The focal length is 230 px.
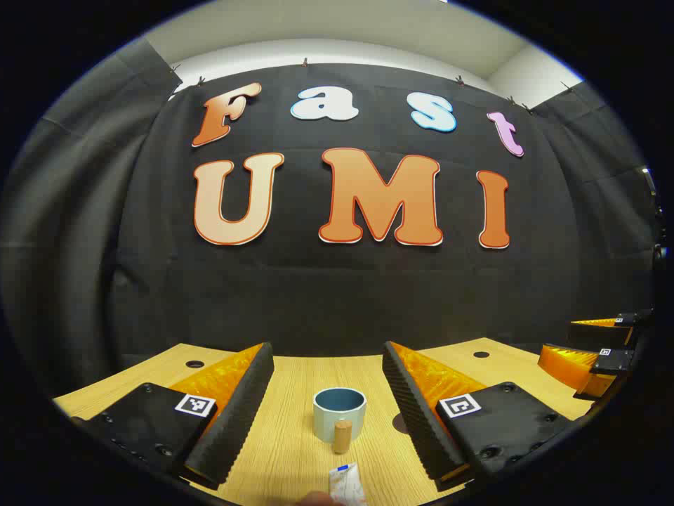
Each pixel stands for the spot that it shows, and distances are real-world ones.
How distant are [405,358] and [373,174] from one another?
2.139ft

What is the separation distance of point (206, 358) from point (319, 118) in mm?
961

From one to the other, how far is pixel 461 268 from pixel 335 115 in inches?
29.48

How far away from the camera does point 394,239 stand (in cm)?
66.1

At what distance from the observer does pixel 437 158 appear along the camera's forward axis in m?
0.676

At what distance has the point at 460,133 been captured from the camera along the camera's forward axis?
69.1cm

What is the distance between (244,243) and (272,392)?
0.473 metres

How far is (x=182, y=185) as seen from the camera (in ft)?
2.056

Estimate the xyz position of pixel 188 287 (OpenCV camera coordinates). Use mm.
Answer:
(-486, 124, 613)

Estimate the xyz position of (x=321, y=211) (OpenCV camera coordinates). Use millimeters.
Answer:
(-44, -140, 652)

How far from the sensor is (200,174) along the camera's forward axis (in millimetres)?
632

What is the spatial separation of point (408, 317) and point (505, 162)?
33.54 inches

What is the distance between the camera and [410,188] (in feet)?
2.184

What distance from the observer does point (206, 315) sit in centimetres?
61.3

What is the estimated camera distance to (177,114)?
0.630m

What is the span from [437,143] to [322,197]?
1.632ft

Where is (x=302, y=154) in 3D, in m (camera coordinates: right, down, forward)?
(-0.109, -0.364, 0.657)

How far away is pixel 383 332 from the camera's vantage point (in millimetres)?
646
